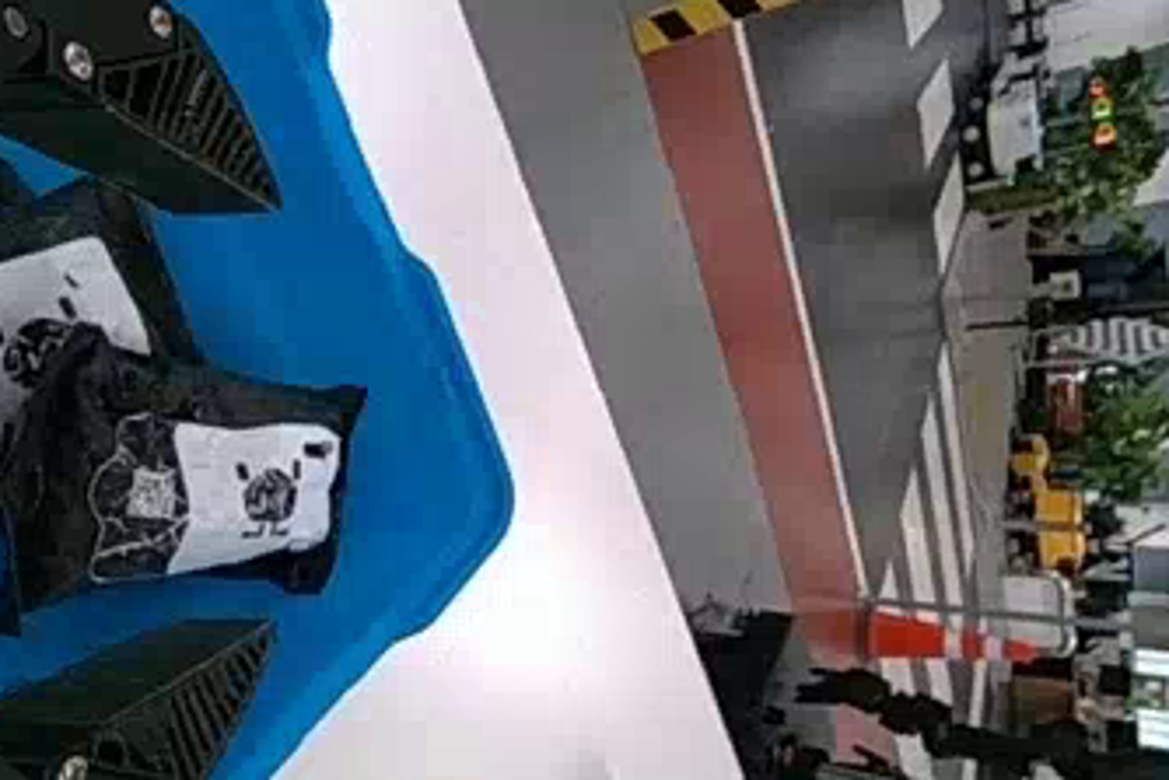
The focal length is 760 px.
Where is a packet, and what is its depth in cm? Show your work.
Location: (218, 487)
Opposite edges: (5, 470), (336, 525)
Size in pixels = √((336 − 5)² + (525 − 470)²) = 336 px
Actual size ≈ 11.3 cm
Distance = focal length × actual size / size in pixels = 760 × 11.3 / 336 = 25.6 cm
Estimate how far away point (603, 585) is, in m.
0.53
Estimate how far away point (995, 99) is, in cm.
787.1
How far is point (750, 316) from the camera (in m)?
3.00
